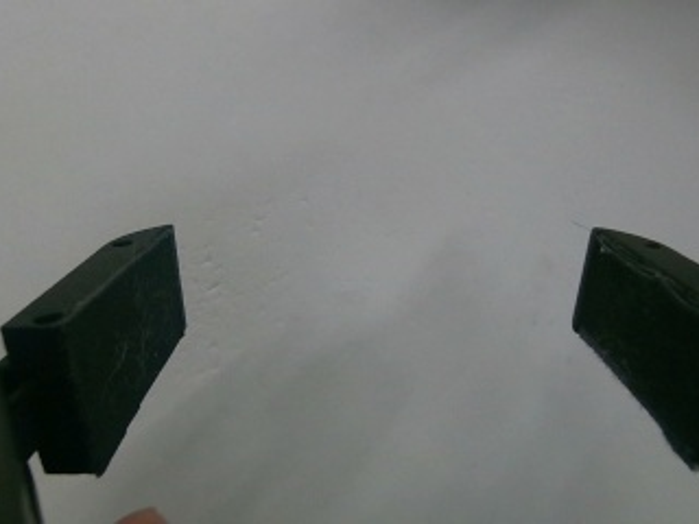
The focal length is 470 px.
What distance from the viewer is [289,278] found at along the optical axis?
5.63 inches

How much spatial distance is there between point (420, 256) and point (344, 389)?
0.05 m

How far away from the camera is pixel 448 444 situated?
12.5 cm

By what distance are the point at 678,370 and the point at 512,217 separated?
95 mm

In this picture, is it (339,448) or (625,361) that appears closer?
(625,361)

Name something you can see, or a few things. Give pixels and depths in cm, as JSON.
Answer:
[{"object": "bare mat", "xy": [378, 164], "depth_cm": 16.7}]

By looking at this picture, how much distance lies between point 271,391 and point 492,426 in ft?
0.20

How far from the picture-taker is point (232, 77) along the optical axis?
180mm

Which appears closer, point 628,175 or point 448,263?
point 448,263

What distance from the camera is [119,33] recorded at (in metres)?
0.19

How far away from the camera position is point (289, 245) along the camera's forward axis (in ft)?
0.49

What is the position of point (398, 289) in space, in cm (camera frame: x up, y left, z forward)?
(-0.8, -1.5, 14.5)

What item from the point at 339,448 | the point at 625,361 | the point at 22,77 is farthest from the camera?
the point at 22,77

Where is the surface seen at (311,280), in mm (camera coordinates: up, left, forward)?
(-6, 12, 144)

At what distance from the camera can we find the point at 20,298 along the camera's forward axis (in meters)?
0.13

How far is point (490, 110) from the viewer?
0.18m

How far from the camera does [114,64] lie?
0.584 feet
